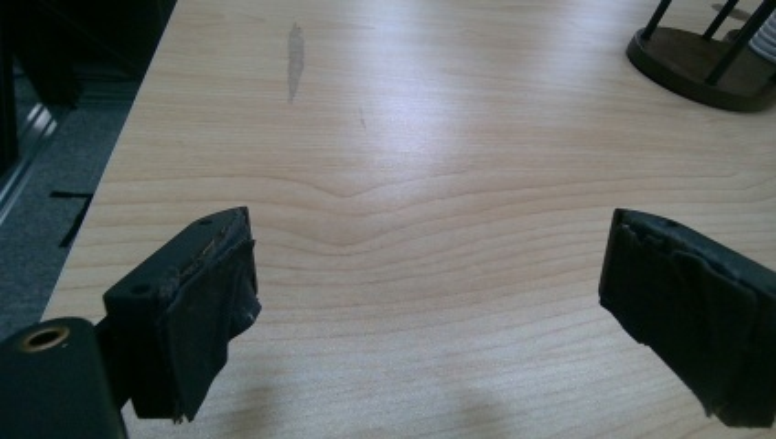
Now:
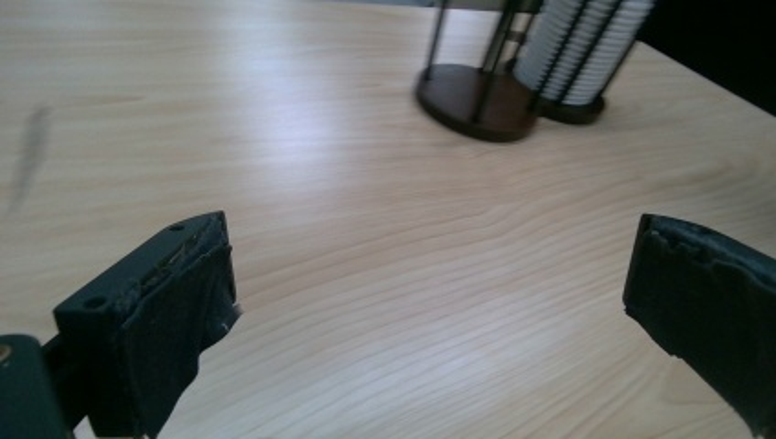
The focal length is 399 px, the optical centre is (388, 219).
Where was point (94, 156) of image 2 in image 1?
[340, 68]
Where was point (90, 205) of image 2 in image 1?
[344, 106]
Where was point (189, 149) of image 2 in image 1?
[418, 73]
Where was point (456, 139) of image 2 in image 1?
[682, 102]
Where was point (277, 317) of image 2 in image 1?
[525, 228]
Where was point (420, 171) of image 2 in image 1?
[646, 126]
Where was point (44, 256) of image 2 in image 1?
[315, 139]
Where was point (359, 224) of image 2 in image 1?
[592, 162]
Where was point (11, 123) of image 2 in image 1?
[276, 36]
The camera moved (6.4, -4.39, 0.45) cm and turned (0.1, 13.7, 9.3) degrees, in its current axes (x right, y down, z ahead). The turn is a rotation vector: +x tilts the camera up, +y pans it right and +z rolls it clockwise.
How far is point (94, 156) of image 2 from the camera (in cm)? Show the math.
In image 1: (340, 68)
Lens distortion: small
Without the rotation = (340, 68) rotated by (-0.1, -13.7, -9.3) degrees = (213, 77)
Shift in x = 213 - 94 = 119 px
Pixels from centre = 213 - 388 = -175 px
Depth = (focal length × move right - pixels from centre × move ahead) / shift = (399 × 6.4 - (-175) × 0.45) / 119 = (2553.6 - (-78.75)) / 119 = 2632.35 / 119 = 22.1 cm
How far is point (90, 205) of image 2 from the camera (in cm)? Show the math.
In image 1: (344, 106)
Lens distortion: small
Without the rotation = (344, 106) rotated by (-0.1, -13.7, -9.3) degrees = (224, 117)
Shift in x = 224 - 90 = 134 px
Pixels from centre = 224 - 388 = -164 px
Depth = (focal length × move right - pixels from centre × move ahead) / shift = (399 × 6.4 - (-164) × 0.45) / 134 = (2553.6 - (-73.8)) / 134 = 2627.4 / 134 = 19.6 cm
